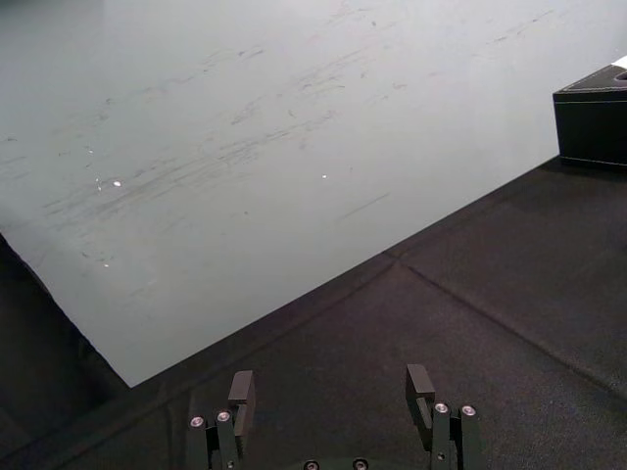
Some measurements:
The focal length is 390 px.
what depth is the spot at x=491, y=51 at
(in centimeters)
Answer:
roughly 74.8 centimeters
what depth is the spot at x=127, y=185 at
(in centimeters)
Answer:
roughly 62.6 centimeters
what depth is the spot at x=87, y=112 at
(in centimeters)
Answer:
roughly 58.3 centimeters
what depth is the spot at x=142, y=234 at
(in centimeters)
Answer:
roughly 65.5 centimeters
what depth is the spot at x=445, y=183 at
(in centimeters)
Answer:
roughly 81.1 centimeters
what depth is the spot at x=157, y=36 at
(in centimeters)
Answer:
roughly 58.0 centimeters
